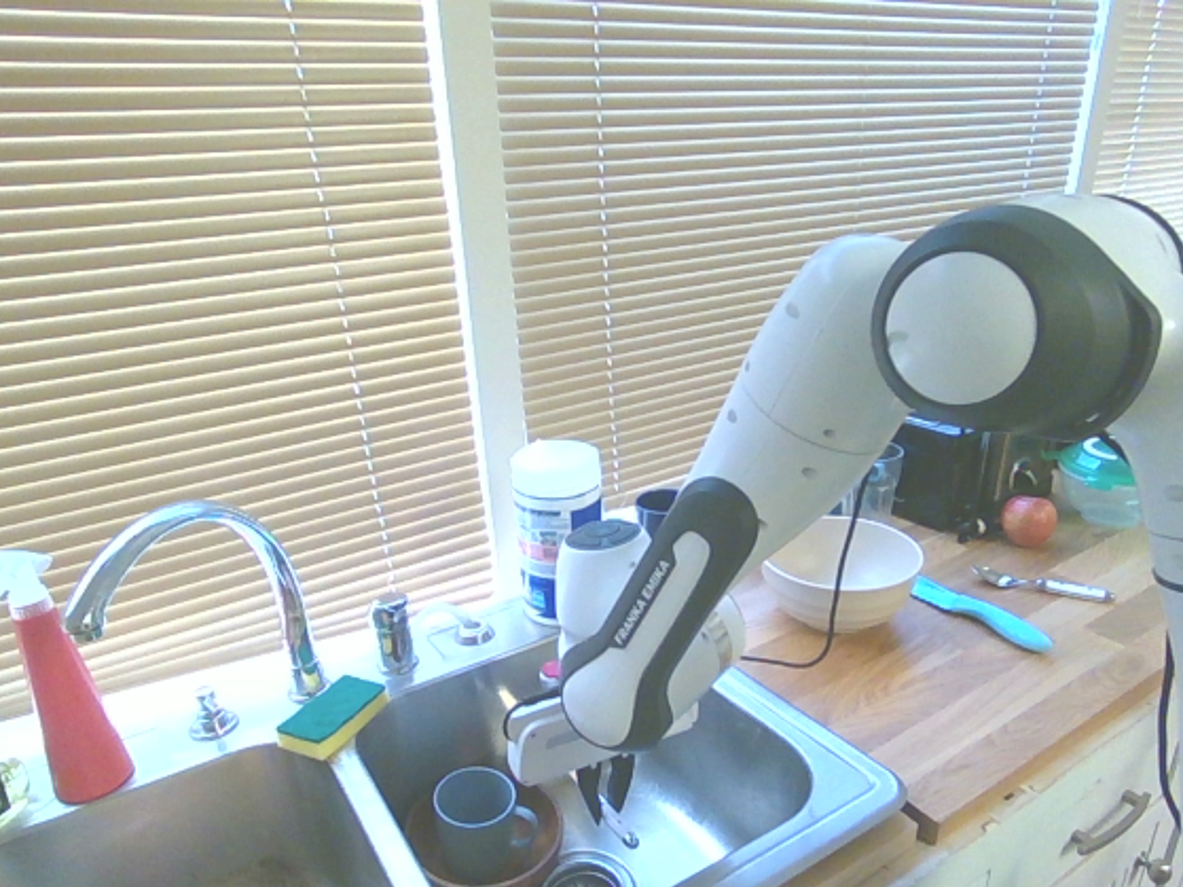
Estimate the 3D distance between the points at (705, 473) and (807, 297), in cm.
12.9
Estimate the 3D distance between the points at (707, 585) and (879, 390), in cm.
16.4
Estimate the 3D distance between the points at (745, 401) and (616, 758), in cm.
45.7
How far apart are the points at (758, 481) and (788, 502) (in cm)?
2.4
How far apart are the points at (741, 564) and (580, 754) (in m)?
0.352
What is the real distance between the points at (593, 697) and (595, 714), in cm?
1.3
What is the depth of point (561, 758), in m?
0.806
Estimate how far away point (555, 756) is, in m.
0.801
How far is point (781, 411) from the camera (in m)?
0.514
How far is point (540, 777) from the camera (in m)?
0.804
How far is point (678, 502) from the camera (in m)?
0.554
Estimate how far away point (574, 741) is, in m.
0.804
